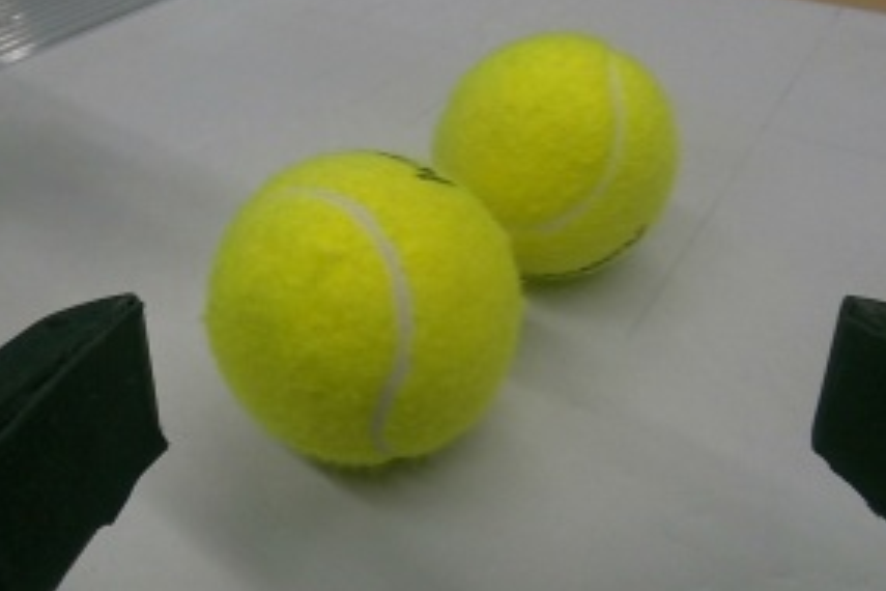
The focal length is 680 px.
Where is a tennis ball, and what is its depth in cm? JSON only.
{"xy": [362, 306], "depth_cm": 11.9}
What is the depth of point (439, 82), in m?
0.297
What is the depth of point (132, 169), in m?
0.251
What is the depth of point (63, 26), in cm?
34.9
